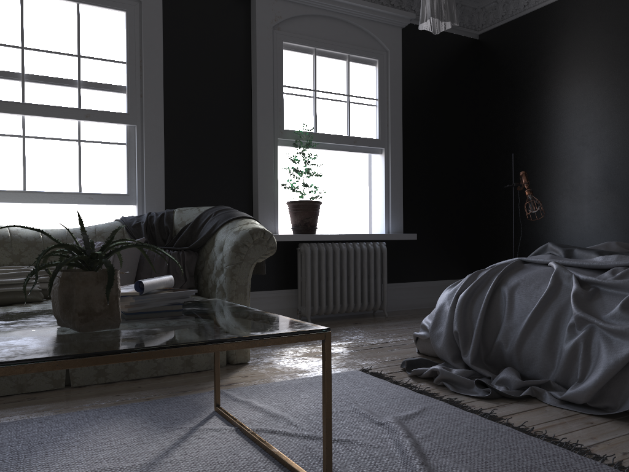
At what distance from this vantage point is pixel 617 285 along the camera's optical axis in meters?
2.82

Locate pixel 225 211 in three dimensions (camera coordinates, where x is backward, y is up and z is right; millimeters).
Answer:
(-4244, 274, -696)

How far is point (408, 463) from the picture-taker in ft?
6.63

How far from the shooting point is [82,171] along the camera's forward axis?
476cm

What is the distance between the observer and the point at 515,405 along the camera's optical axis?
2766mm

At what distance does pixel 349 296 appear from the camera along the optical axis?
582 cm

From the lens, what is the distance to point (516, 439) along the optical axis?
90.3 inches

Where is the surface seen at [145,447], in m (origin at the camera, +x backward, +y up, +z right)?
(-2.24, -0.82, -0.70)

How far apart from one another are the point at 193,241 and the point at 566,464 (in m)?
3.04

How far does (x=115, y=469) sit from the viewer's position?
2018mm

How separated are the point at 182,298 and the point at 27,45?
3.42m

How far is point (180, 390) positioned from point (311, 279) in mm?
2645

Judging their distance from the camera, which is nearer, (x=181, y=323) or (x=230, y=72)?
(x=181, y=323)

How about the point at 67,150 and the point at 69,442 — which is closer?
the point at 69,442

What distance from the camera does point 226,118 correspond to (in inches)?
214

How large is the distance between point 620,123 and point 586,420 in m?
4.06

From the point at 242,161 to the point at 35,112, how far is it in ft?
6.22

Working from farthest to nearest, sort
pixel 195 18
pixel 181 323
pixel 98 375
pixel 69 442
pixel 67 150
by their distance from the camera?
pixel 195 18, pixel 67 150, pixel 98 375, pixel 69 442, pixel 181 323

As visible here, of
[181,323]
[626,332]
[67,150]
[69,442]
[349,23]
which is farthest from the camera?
[349,23]

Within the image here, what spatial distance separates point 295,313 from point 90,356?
442 cm

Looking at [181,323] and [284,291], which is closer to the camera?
[181,323]

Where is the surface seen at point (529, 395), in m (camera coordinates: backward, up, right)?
(-2.90, -0.79, 1.15)

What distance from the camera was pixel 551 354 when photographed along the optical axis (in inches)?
117
